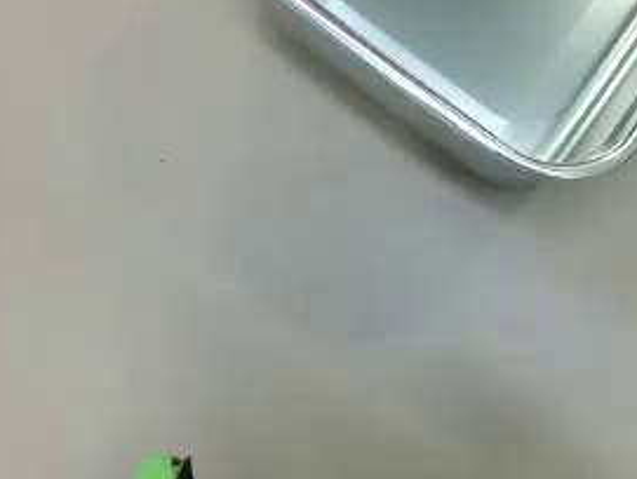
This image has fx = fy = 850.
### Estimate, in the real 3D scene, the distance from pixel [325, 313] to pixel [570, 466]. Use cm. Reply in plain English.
approx 9.0 centimetres

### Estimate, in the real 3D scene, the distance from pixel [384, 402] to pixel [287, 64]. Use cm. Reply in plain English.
approx 10.8 centimetres

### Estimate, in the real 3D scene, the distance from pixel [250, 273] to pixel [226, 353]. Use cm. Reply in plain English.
approx 2.5 centimetres

